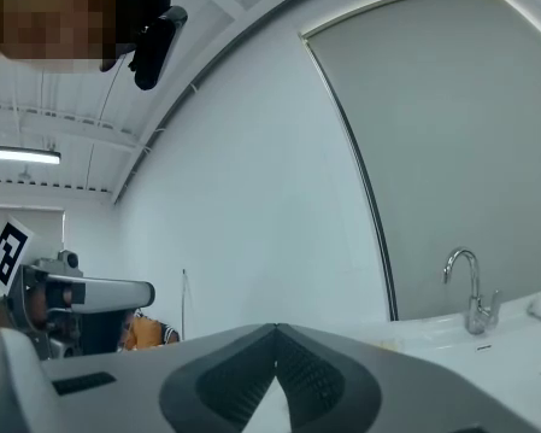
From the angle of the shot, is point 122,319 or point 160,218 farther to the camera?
point 160,218

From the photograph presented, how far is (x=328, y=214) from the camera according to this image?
0.654 m

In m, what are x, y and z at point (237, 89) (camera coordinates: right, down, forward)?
(-0.216, -0.833, 1.084)

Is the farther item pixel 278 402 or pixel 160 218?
pixel 160 218

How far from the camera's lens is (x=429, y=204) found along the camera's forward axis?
58.1cm

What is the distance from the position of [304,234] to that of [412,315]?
577mm

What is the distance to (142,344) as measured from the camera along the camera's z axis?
1171 millimetres

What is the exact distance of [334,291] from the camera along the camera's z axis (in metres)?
0.601

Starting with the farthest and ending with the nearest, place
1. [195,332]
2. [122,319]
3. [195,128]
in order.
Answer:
[195,128]
[195,332]
[122,319]

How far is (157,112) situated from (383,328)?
234.1 centimetres

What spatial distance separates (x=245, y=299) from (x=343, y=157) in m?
0.787

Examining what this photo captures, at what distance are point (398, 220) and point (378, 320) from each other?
1.333ft

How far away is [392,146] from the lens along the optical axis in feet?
2.250

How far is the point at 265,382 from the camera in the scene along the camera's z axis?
8.0 cm

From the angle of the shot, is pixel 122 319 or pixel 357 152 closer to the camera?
pixel 122 319

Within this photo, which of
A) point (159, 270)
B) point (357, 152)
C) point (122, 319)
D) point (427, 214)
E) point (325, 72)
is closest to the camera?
point (122, 319)

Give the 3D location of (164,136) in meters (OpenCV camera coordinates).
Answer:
(-1.132, -0.870, 1.763)

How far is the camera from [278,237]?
0.773 meters

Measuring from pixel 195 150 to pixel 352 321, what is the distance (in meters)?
1.421

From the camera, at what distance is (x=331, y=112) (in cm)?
68.7

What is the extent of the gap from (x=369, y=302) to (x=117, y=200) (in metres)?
4.228

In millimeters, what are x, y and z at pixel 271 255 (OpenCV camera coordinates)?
(5, 170, 787)

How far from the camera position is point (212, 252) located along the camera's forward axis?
104.2 centimetres
